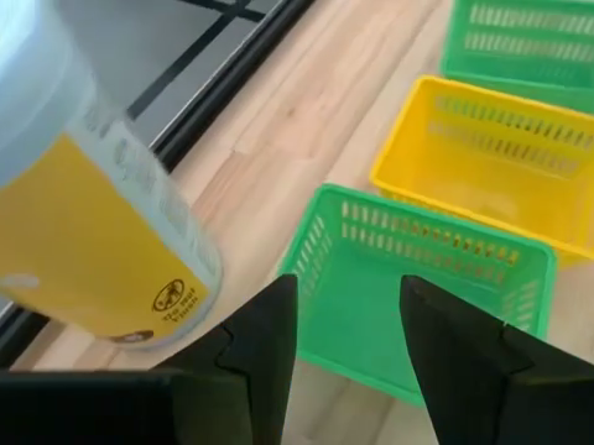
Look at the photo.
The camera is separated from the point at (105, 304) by 0.213 meters.
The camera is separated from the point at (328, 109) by 0.383 meters.
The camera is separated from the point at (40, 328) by 0.307 meters.
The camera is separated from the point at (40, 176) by 0.143 meters.
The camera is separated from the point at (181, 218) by 0.237 meters.
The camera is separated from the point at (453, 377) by 0.073 meters.
